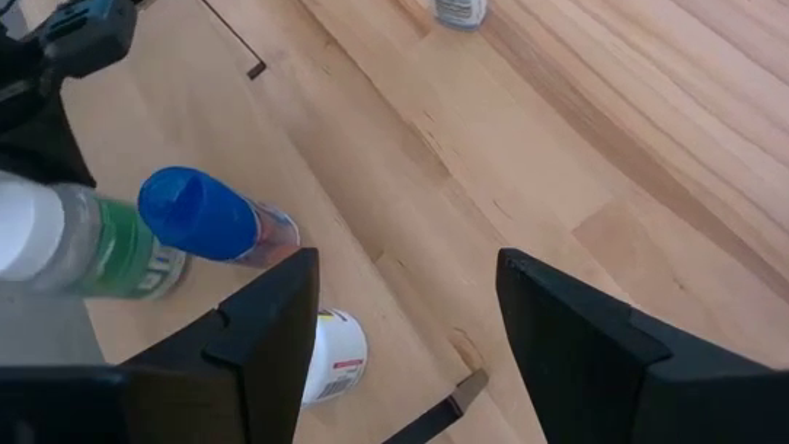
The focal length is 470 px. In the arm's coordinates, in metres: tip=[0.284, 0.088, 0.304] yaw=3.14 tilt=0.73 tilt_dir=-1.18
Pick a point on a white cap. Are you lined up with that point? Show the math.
White cap: at (15, 217)
Where the gripper would land, going straight down: (505, 314)
Gap right in the image ~ -0.224 m
Gap up in the image ~ 0.042 m
Image right, in the arm's axes = (cos(yaw), sin(yaw)) = (cos(3.14), sin(3.14)) = (-1.000, 0.002)
Image up, in the arm's axes = (-sin(yaw), cos(yaw)) = (-0.002, -1.000)
Move = gap right * image right + gap up * image up = -0.224 * (-1.000, 0.002) + 0.042 * (-0.002, -1.000) = (0.224, -0.042) m
Target = tip + move = (0.284, 0.088) + (0.224, -0.042) = (0.508, 0.046) m
Length of the move = sqrt(0.224**2 + (-0.042)**2) = 0.228 m
Lined up (within 0.02 m)? 0.228 >= 0.02, so no
